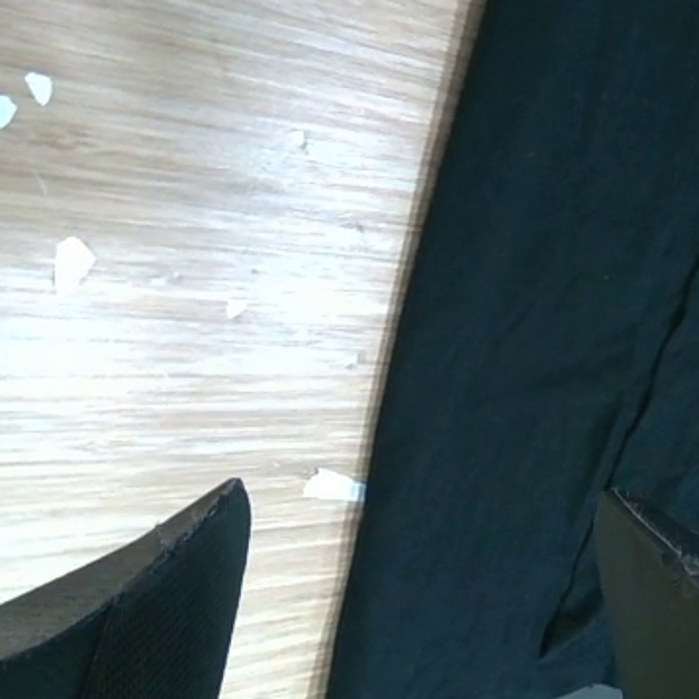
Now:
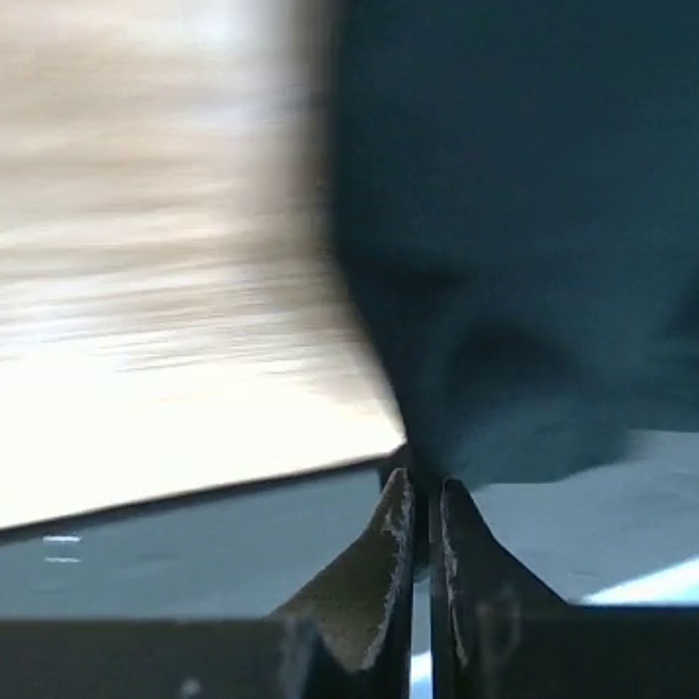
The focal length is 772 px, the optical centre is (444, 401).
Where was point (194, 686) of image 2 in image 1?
on the gripper
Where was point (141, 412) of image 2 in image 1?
out of view
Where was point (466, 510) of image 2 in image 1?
on the gripper
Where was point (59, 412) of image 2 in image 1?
out of view
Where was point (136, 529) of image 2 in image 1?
out of view
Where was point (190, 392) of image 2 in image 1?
out of view
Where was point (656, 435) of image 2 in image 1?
out of view
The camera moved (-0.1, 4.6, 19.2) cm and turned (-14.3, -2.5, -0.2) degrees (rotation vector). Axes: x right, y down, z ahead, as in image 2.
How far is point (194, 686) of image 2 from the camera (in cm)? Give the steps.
In image 1: it moves with the camera, so can't triangulate
Depth by eye ≈ 3.2 cm
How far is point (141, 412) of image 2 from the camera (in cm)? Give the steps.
In image 1: out of view, so can't triangulate
Depth by eye ≈ 15.9 cm
